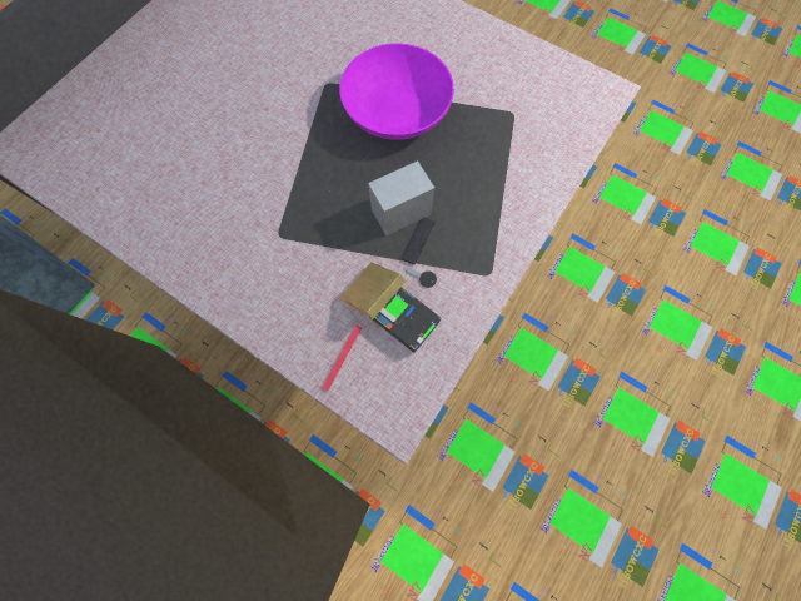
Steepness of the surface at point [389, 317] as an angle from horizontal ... 1°
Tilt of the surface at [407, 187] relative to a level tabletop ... 0°
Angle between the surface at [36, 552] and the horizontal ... 90°
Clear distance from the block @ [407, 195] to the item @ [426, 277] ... 6.3 cm
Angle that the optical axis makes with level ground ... 73°
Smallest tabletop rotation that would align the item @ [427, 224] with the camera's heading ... 24°
